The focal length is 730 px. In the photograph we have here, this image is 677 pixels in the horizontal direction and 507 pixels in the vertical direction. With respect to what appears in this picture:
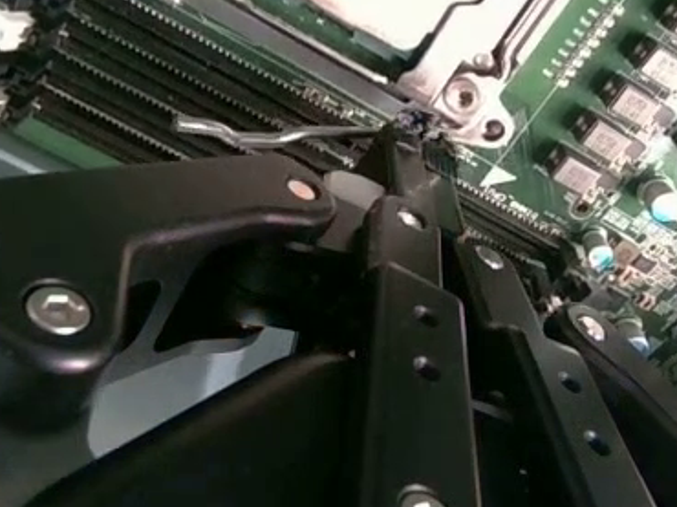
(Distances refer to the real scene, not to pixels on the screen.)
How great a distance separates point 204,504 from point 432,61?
11.6cm

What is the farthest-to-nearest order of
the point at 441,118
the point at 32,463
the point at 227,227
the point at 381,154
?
the point at 441,118 → the point at 381,154 → the point at 227,227 → the point at 32,463

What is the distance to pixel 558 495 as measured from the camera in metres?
0.078

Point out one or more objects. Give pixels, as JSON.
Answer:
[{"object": "thin wire lever", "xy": [258, 140]}]

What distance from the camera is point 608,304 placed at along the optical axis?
19.4 cm

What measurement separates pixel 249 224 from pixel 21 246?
0.032 m

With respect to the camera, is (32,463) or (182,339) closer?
(32,463)

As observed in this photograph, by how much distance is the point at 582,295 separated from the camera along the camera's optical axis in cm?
17.5

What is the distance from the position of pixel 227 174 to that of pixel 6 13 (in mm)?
77

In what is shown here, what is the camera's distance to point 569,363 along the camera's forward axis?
3.92 inches

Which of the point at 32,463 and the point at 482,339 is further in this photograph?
the point at 482,339

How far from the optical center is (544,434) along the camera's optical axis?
0.085 m

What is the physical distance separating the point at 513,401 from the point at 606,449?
13 millimetres

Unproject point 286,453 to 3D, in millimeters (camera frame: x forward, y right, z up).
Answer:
(75, -5, -20)

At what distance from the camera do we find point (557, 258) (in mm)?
183

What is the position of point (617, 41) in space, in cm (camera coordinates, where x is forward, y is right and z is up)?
(15.8, 6.3, 4.8)

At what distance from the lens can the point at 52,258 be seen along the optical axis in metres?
0.078

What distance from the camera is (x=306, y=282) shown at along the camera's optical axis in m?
0.112
